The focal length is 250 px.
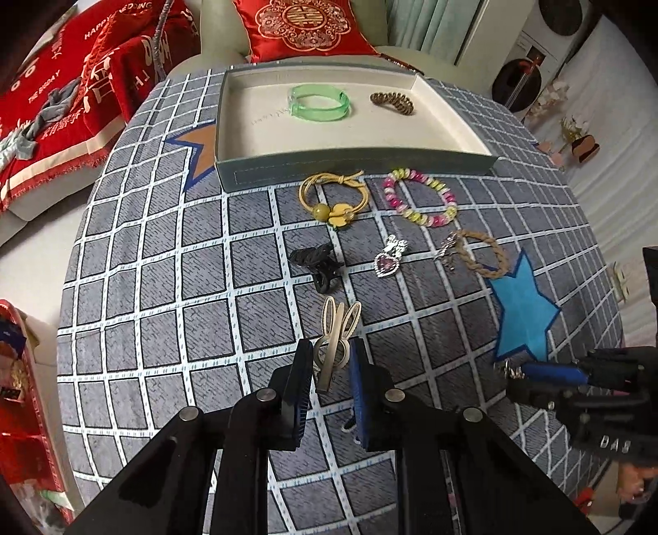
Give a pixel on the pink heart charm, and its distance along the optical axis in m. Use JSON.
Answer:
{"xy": [389, 261], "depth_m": 0.177}

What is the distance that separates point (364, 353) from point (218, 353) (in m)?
0.095

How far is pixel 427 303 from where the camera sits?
176 millimetres

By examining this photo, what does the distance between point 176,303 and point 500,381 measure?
0.825 feet

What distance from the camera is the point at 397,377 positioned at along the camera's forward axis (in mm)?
153

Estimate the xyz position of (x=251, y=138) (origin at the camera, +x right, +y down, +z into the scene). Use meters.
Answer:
(-0.079, -0.140, 0.213)

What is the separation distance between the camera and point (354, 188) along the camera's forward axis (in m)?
0.206

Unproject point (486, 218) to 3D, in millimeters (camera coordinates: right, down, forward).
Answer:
(160, -65, 221)

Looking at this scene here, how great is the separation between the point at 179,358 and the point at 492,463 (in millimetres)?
170

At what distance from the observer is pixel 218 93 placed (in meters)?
0.254

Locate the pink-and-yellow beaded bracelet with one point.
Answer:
(419, 197)

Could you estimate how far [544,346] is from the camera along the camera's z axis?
0.177 metres

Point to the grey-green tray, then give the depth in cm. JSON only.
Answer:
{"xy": [353, 166], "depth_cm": 20.0}

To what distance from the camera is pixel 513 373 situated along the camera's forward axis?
0.511 feet

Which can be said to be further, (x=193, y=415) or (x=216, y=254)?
(x=216, y=254)

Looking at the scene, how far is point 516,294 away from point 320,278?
18.4 cm

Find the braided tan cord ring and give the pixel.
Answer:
(483,255)

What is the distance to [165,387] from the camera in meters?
0.130

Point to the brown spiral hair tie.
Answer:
[392, 103]

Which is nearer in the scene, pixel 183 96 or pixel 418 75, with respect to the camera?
pixel 183 96

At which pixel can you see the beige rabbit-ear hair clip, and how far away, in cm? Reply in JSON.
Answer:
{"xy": [335, 343], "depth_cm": 12.7}

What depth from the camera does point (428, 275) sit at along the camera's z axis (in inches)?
7.27
